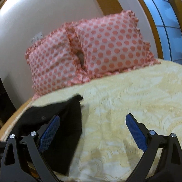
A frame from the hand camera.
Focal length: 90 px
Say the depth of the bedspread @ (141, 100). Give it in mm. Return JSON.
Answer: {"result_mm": 186}
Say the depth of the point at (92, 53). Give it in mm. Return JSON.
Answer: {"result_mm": 434}
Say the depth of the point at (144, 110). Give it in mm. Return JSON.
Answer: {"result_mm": 157}
